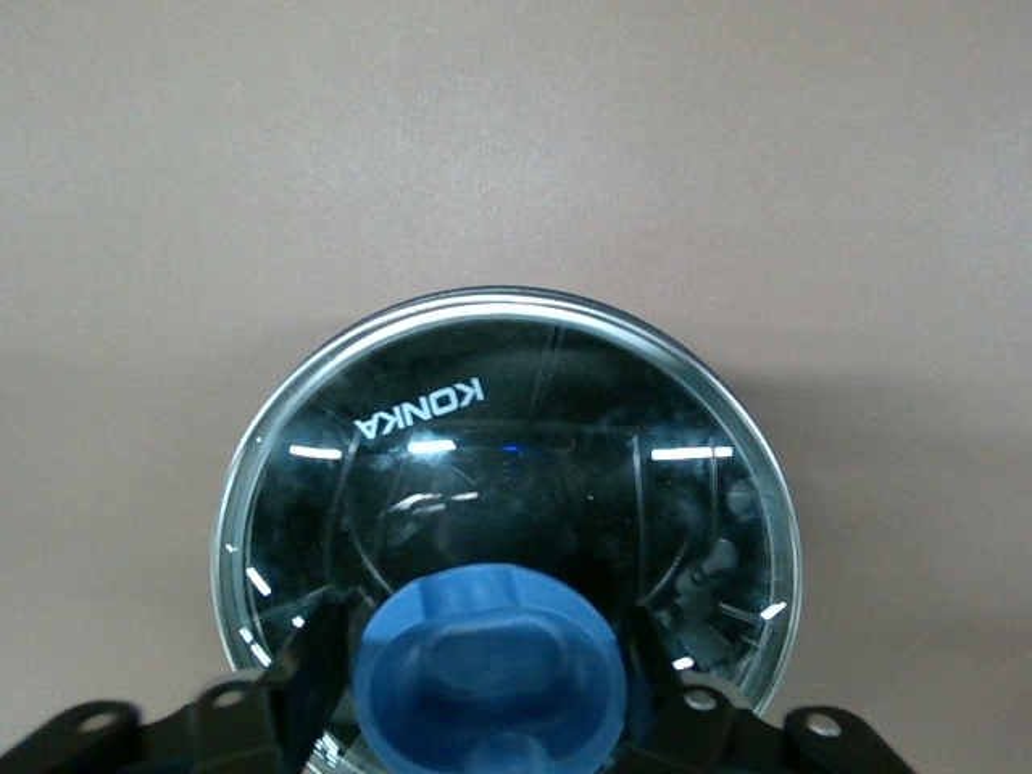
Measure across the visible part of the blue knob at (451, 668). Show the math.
Actual span ≈ 6.0 cm
Edge pixels: (353, 668), (624, 668)
Span in pixels = 624 - 353 = 271 px
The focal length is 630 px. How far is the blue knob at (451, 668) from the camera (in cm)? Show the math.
Distance = focal length · actual span / span in pixels = 630 · 6.0 / 271 = 13.9 cm
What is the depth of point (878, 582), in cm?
27.0
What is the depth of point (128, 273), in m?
0.26
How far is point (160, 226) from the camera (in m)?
0.25
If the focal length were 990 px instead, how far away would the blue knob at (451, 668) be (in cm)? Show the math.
Distance = focal length · actual span / span in pixels = 990 · 6.0 / 271 = 21.9 cm
